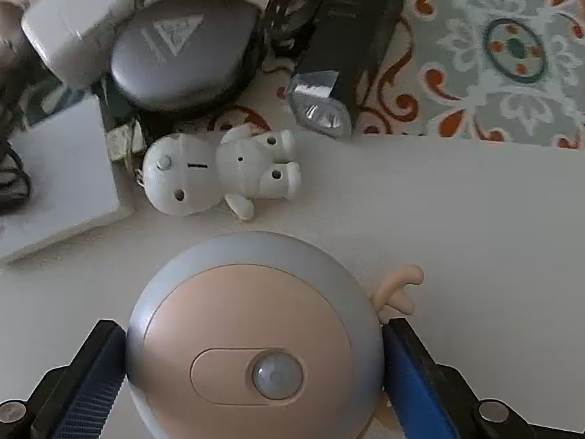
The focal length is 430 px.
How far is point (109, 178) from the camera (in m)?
0.143
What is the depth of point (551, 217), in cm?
12.9
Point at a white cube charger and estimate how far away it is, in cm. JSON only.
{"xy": [70, 25], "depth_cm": 14.8}
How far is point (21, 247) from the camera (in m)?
0.147
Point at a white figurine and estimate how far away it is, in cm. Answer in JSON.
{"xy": [189, 175], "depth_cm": 12.9}
